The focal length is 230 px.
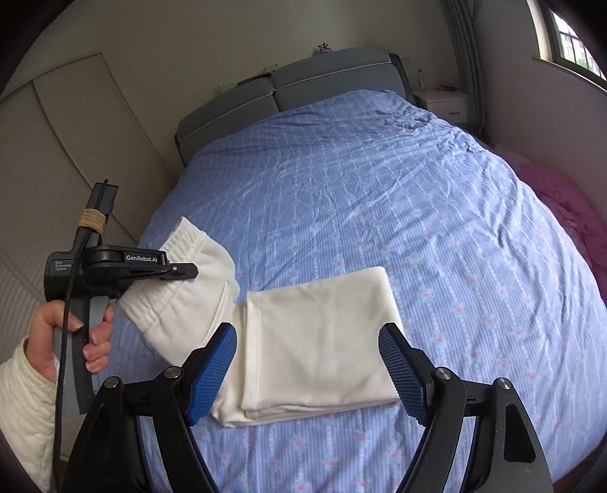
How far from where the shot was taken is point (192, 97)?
1494mm

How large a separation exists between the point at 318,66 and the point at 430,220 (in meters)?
1.475

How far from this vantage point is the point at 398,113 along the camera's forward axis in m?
0.959

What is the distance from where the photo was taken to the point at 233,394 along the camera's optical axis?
0.363 metres

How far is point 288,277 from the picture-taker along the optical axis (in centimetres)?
51.4

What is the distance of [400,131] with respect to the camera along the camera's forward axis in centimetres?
81.3

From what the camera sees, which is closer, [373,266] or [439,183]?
[373,266]

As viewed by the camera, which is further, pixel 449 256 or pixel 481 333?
pixel 449 256

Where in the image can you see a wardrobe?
[68,151]

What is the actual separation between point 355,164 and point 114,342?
3.518 feet

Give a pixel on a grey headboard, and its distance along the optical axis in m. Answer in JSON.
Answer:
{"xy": [303, 87], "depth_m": 1.273}

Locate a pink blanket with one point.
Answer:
(561, 204)

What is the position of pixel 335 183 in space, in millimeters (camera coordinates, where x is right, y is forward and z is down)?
(84, 682, -235)

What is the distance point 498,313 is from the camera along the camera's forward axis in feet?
0.988

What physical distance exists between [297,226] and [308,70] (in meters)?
1.382

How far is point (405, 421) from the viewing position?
10.52 inches

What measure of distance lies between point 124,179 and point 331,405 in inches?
85.74

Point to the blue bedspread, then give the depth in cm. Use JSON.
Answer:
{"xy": [417, 212], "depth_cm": 50.9}

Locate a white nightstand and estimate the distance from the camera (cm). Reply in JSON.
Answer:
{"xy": [442, 101], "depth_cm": 122.7}

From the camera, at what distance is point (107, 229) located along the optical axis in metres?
1.269

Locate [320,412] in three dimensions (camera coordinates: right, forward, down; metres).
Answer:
(0.020, 0.319, 0.243)

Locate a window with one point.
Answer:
[569, 41]

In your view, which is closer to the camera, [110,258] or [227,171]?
[110,258]
